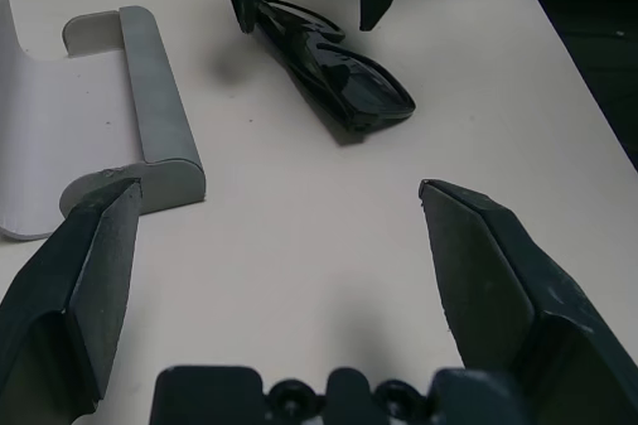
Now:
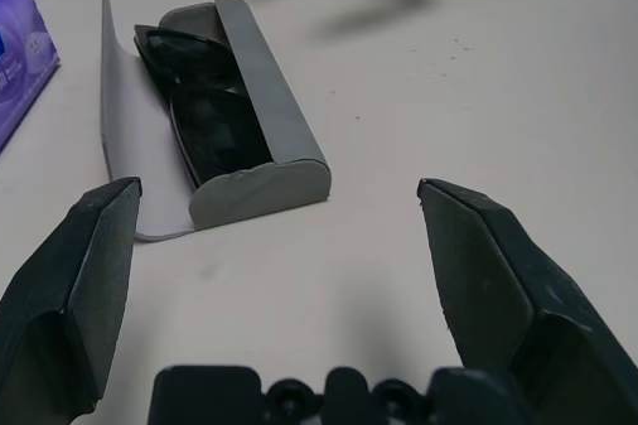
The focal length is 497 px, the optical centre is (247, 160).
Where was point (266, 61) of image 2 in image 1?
[158, 68]
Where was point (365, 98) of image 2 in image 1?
[253, 106]
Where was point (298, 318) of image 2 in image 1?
[158, 310]
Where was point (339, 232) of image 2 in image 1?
[210, 230]
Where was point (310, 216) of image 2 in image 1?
[185, 215]
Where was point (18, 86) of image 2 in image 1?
out of view
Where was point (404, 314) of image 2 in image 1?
[257, 304]
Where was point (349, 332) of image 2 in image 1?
[204, 322]
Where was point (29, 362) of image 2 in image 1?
on the gripper
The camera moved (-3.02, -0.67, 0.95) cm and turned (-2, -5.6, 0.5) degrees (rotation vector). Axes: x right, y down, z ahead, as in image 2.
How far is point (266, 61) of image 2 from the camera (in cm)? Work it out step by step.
In image 1: (158, 68)
Lens distortion: small
With the camera's turn undone = (158, 68) rotated by (2, 5.6, -0.5) degrees = (206, 52)
Shift in x = 206 − 266 = -60 px
Pixels from centre = 206 − 247 = -41 px
Depth = (focal length × move right − pixels from centre × move ahead) / shift = (497 × (-3.02) − (-41) × 0.95) / (-60) = (-1500.94 − (-38.95)) / (-60) = -1461.99 / (-60) = 24.4 cm
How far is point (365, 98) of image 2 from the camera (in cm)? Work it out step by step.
In image 1: (253, 106)
Lens distortion: small
With the camera's turn undone = (253, 106) rotated by (2, 5.6, -0.5) degrees = (301, 88)
Shift in x = 301 − 365 = -64 px
Pixels from centre = 301 − 247 = 54 px
Depth = (focal length × move right − pixels from centre × move ahead) / shift = (497 × (-3.02) − 54 × 0.95) / (-64) = (-1500.94 − 51.3) / (-64) = -1552.24 / (-64) = 24.3 cm
